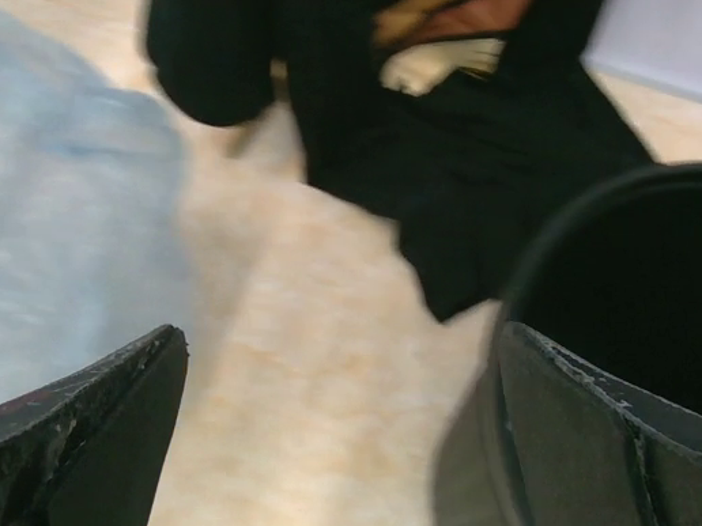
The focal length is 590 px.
[request] what depth is pixel (x=627, y=56) at
No need to be exact. Use a full sentence.
[reply] By my estimate, pixel (x=627, y=56) is 68 cm from the camera.
[request] what depth is pixel (x=53, y=27) at
No need to be exact. Use a full sentence.
[reply] By my estimate, pixel (x=53, y=27) is 64 cm from the camera.
[request] what depth is pixel (x=297, y=114) at
No need to be exact. Use a full sentence.
[reply] By my estimate, pixel (x=297, y=114) is 51 cm from the camera.
[request] what depth is pixel (x=483, y=162) at
No need to be exact. Use a full sentence.
[reply] By my estimate, pixel (x=483, y=162) is 57 cm from the camera.
[request] what depth is pixel (x=87, y=412) at
No need to be exact. Use a full sentence.
[reply] By my estimate, pixel (x=87, y=412) is 9 cm from the camera.
[request] what depth is pixel (x=519, y=242) at
No need to be exact. Use a full sentence.
[reply] By my estimate, pixel (x=519, y=242) is 55 cm from the camera.
